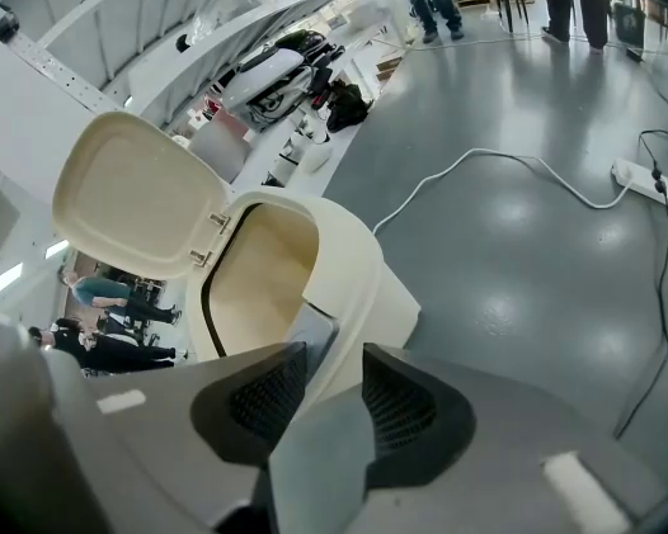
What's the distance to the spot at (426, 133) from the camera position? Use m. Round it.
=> About 0.58 m
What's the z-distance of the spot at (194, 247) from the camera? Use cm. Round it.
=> About 25 cm
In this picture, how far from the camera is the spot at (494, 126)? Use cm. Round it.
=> About 42 cm
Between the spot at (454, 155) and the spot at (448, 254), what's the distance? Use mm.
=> About 341 mm
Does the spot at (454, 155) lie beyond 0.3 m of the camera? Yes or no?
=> Yes
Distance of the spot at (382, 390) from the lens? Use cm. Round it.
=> About 8 cm
